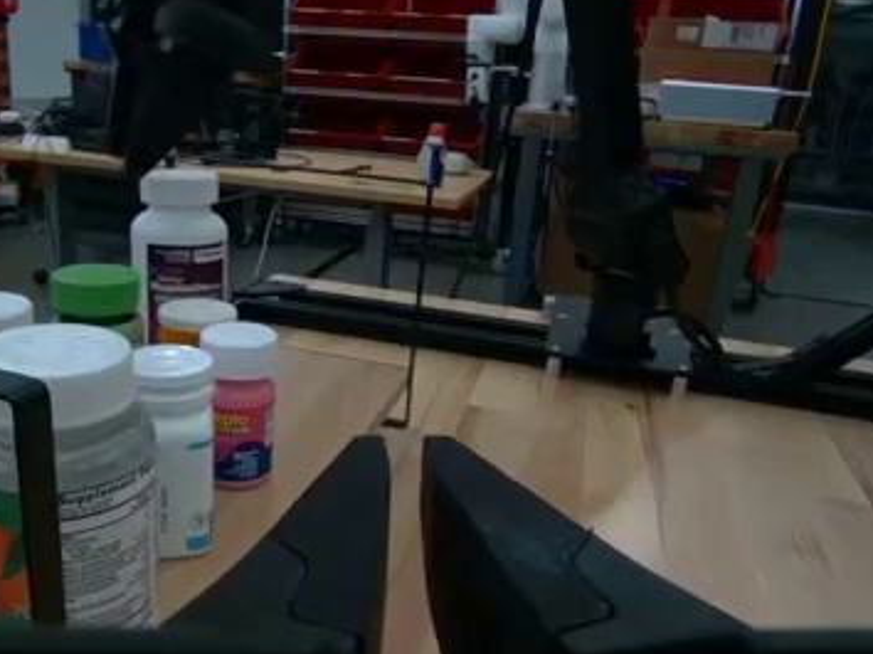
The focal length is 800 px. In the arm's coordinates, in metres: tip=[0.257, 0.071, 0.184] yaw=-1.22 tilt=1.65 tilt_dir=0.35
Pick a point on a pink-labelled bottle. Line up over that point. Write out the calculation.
Pink-labelled bottle: pixel (240, 403)
Going straight down, the gripper lands: below the picture
Gap right in the picture ~ -0.053 m
Gap up in the picture ~ 0.273 m
Picture right, in the arm's axes = (cos(yaw), sin(yaw)) = (cos(-1.22), sin(-1.22)) = (0.344, -0.939)
Picture up, in the arm's axes = (-sin(yaw), cos(yaw)) = (0.939, 0.344)
Move = gap right * picture right + gap up * picture up = -0.053 * (0.344, -0.939) + 0.273 * (0.939, 0.344) = (0.238, 0.144) m
New position = tip + move = (0.257, 0.071) + (0.238, 0.144) = (0.495, 0.215) m
Distance to move = sqrt(0.238**2 + 0.144**2) = 0.278 m
Lined up before moving (within 0.02 m)? 0.278 >= 0.02, so no
